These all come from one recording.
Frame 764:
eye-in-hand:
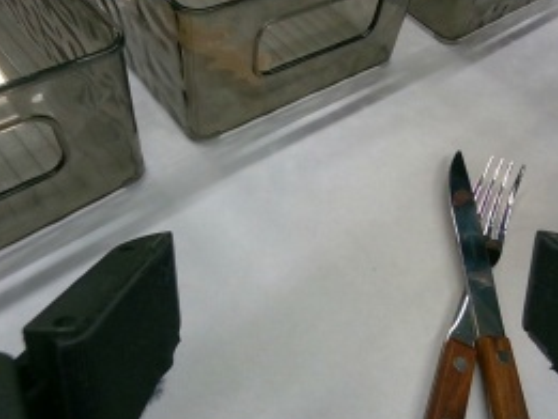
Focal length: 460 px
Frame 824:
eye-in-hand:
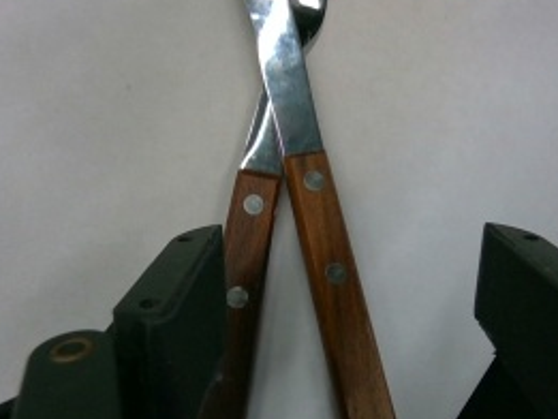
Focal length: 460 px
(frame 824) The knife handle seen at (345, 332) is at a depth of 12.9 cm.
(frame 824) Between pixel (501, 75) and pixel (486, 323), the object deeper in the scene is pixel (501, 75).
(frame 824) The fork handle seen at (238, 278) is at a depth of 13.1 cm.
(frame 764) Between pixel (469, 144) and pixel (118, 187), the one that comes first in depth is pixel (118, 187).
